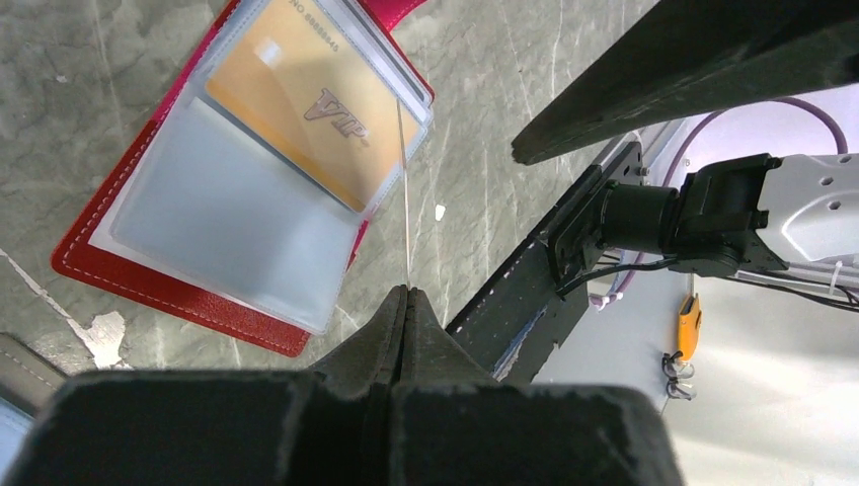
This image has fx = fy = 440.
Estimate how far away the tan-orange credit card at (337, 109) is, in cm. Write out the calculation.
Actual span: about 8.4 cm
Opposite edges: (243, 34), (398, 158)
Span in pixels = sqrt((398 - 243)^2 + (158 - 34)^2) = 198 px
Depth = focal length * actual span / span in pixels = 440 * 8.4 / 198 = 18.7 cm
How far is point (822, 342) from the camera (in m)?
0.79
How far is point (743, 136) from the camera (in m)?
0.57
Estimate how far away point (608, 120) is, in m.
0.11
